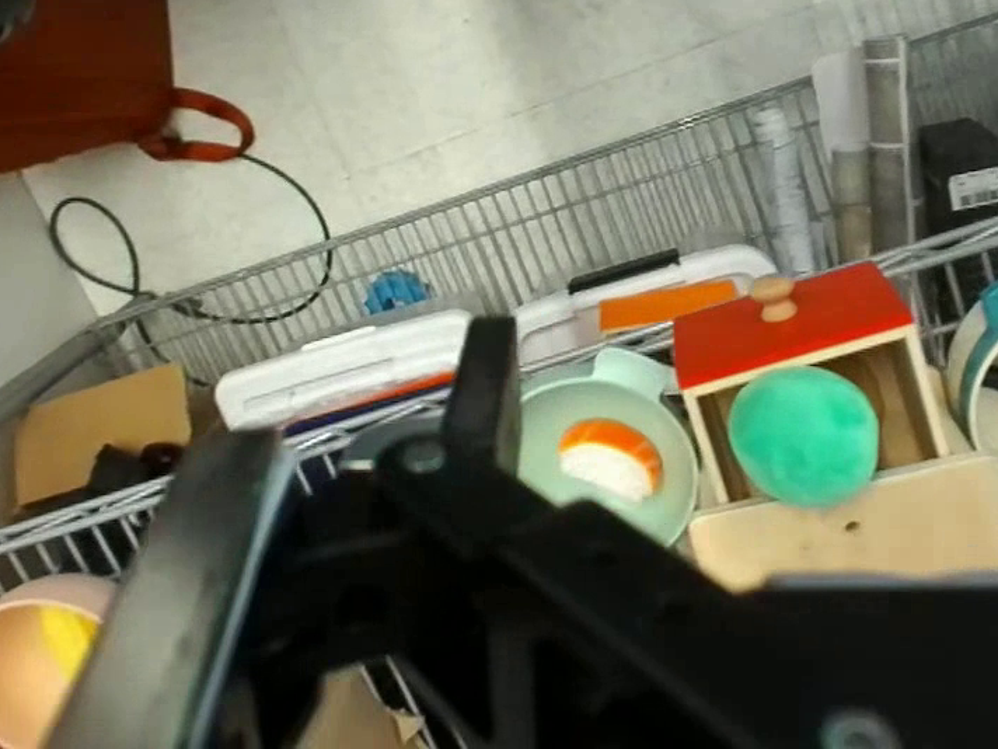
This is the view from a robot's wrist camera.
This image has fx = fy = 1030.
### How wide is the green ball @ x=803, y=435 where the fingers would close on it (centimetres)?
6.7 cm

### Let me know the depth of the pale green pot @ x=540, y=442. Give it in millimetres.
569 mm

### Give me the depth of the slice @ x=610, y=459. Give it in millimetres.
569 mm

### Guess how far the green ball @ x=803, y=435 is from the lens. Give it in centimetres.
44.3 cm

